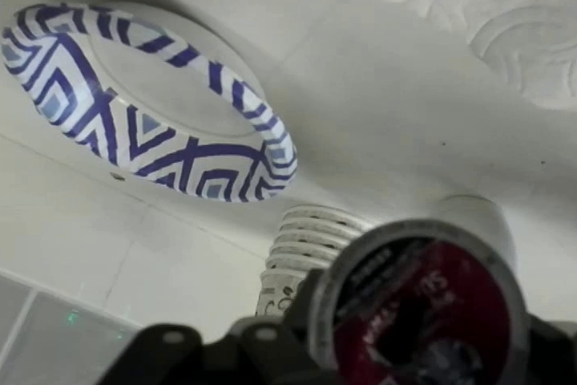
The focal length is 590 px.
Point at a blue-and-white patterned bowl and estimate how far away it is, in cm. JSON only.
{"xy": [216, 168], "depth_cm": 34.9}
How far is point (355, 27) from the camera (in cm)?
23.5
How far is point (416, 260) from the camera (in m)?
0.147
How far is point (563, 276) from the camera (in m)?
0.384
